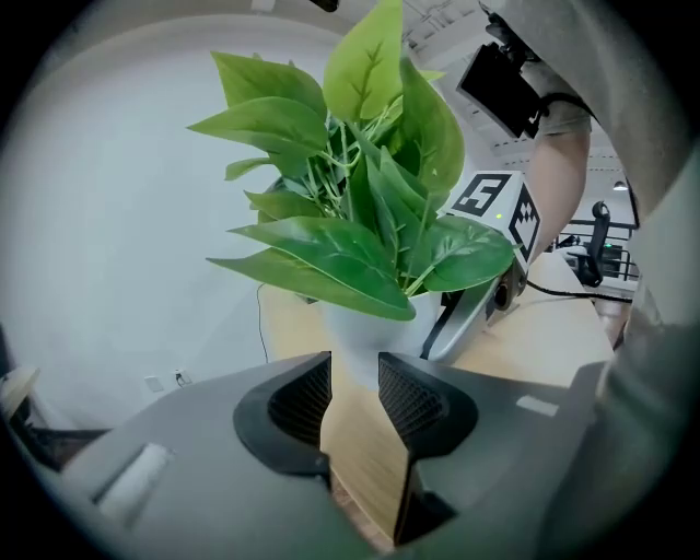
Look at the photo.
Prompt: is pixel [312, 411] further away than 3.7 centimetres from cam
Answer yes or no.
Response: Yes.

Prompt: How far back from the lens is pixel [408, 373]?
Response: 8.4 centimetres.

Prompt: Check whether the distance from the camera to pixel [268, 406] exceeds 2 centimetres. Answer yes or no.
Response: Yes.

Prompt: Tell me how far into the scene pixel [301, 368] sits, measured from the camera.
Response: 8.5 centimetres.

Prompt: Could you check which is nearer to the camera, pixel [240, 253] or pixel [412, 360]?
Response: Pixel [412, 360].

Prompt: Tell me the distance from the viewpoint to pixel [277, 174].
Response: 67.7 centimetres.

